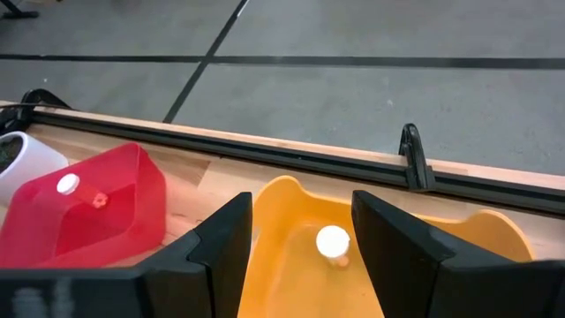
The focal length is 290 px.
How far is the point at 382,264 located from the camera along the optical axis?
83mm

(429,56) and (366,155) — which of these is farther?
(429,56)

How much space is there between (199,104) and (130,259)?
1.492 meters

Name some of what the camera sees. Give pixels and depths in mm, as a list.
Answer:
- yellow bin [361,287]: 267 mm

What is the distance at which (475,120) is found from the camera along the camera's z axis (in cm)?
119.7

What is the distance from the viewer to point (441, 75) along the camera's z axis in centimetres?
137.1

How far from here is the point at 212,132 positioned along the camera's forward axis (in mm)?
417

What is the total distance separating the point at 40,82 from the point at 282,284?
3.182 m

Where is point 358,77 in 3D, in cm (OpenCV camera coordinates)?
(40.6, -42.3, 150.7)

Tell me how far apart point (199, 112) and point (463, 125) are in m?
1.350

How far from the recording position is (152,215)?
0.335 meters

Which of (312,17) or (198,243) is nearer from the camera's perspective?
(198,243)

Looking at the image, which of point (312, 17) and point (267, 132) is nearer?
point (267, 132)

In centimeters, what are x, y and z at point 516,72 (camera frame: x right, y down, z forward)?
(104.4, -37.7, 126.4)

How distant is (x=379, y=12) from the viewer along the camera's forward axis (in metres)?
1.741

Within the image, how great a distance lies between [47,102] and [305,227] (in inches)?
23.89

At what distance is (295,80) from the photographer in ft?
5.340

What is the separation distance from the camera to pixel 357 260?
0.917 ft
